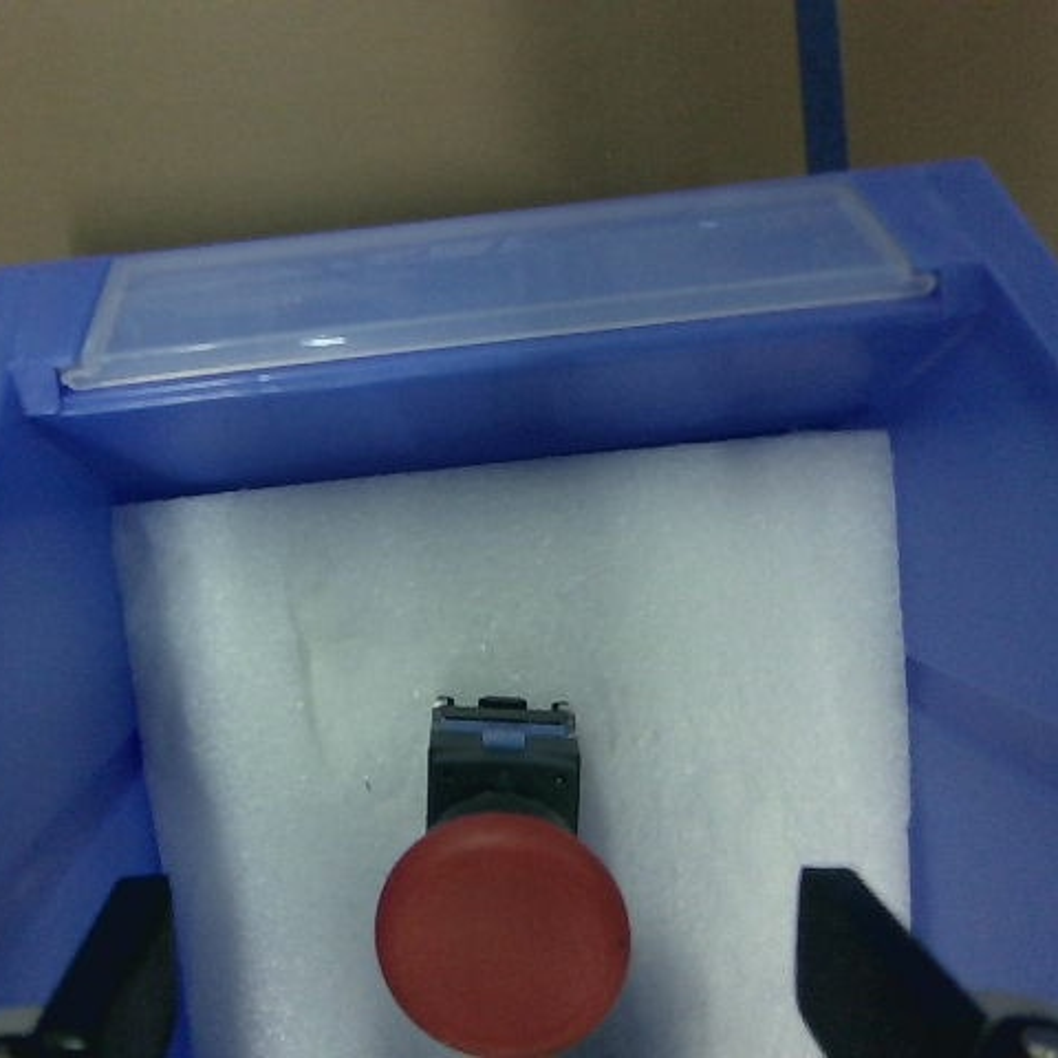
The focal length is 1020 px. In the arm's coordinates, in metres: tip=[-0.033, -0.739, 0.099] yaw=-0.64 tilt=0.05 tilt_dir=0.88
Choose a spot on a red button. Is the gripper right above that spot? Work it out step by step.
Red button: at (503, 935)
Going straight down, the gripper lands at: (477, 899)
Offset right in the image ≈ 0.003 m
Offset up in the image ≈ -0.003 m
Image right, in the arm's axes = (cos(yaw), sin(yaw)) = (cos(-0.64), sin(-0.64)) = (0.802, -0.597)
Image up, in the arm's axes = (-sin(yaw), cos(yaw)) = (0.597, 0.802)
Move = offset right × image right + offset up × image up = 0.003 × (0.802, -0.597) + (-0.003) × (0.597, 0.802) = (0.001, -0.004) m
New position = tip + move = (-0.033, -0.739) + (0.001, -0.004) = (-0.032, -0.743) m
Length of the move = √(0.001² + (-0.004)²) = 0.004 m
Lined up (within 0.02 m)? 0.004 < 0.02, so yes
